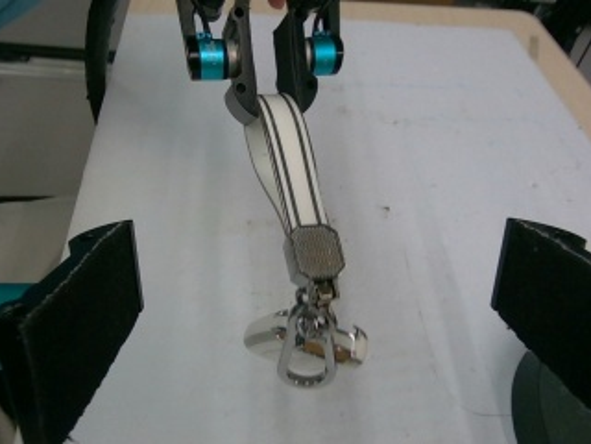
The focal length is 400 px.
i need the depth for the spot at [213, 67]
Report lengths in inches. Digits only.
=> 5.8
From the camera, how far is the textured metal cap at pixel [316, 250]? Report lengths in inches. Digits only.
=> 4.5
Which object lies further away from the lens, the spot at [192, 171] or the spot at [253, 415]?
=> spot at [192, 171]
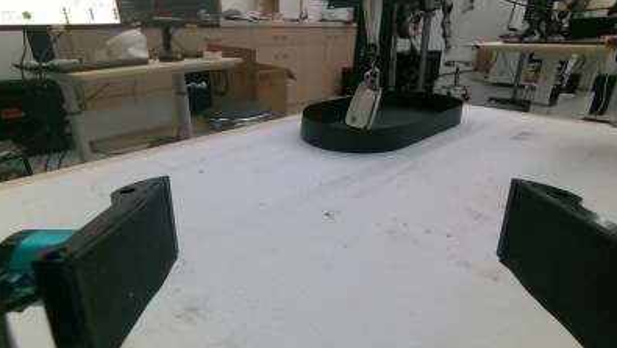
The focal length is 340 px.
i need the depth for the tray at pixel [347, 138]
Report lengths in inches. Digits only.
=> 15.6
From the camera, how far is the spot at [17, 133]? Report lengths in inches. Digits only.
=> 83.8
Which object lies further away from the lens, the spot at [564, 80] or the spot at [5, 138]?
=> spot at [564, 80]
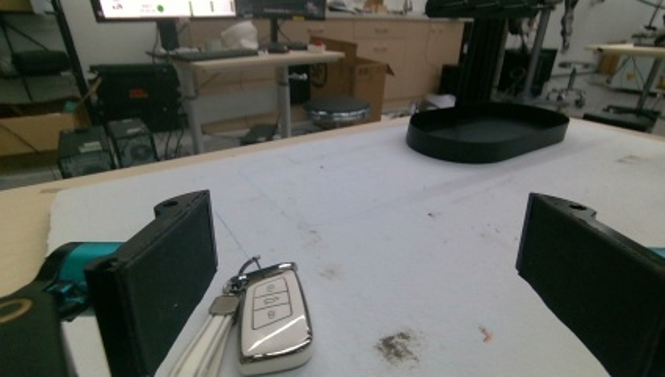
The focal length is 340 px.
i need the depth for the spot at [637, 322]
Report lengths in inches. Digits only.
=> 2.4
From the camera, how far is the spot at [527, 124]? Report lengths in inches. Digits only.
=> 23.5
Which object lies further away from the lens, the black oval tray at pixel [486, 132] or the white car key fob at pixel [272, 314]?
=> black oval tray
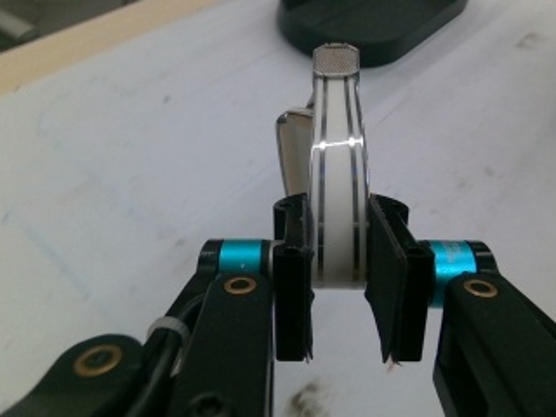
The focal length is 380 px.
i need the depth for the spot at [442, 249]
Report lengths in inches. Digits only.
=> 3.2
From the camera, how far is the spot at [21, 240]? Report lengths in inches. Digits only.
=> 9.8
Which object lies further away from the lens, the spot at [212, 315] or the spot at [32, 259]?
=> spot at [32, 259]
